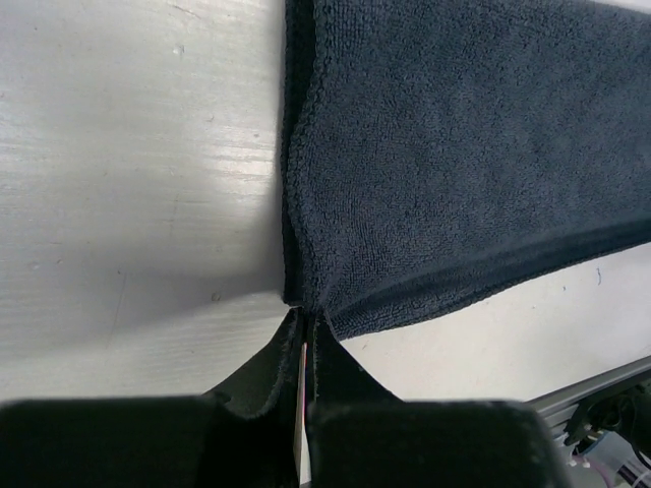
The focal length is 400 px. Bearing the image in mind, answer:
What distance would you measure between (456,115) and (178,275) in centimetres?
12.7

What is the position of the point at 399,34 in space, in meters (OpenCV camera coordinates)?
(0.023, -0.074, 0.136)

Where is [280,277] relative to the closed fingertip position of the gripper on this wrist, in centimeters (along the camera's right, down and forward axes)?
(-1.3, -1.2, 1.4)

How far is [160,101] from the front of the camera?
0.369ft

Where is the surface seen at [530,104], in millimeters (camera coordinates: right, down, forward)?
(92, -67, 183)

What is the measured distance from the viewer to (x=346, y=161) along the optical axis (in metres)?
0.152

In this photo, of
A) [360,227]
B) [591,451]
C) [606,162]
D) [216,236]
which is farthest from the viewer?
[591,451]

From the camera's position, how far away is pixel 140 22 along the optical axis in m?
0.102

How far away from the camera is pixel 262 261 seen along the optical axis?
0.508 ft

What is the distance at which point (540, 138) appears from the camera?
0.646ft

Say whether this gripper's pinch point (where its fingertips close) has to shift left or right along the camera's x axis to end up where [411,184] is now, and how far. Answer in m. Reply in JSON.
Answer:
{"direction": "right", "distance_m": 0.042}

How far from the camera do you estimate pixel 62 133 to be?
10.5 cm

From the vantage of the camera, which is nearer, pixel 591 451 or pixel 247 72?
pixel 247 72

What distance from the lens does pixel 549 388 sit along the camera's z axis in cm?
37.5

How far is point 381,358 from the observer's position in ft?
0.728

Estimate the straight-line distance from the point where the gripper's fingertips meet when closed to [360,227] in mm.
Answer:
43

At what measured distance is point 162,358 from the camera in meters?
0.153

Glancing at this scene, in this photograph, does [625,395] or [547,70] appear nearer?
[547,70]

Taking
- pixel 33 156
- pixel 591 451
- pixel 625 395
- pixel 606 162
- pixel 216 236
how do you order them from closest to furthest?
1. pixel 33 156
2. pixel 216 236
3. pixel 606 162
4. pixel 625 395
5. pixel 591 451

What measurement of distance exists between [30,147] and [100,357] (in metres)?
0.076

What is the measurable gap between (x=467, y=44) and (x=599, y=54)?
8.5cm

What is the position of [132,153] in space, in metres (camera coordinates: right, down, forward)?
(-0.058, -0.028, 0.115)

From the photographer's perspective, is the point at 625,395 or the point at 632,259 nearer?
the point at 632,259

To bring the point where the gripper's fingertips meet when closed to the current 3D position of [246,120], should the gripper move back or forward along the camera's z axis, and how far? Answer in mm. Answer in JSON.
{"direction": "back", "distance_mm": 22}

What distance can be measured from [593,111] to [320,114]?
0.160 metres

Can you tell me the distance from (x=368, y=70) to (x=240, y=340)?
11.7cm

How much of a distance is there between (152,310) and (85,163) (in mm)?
56
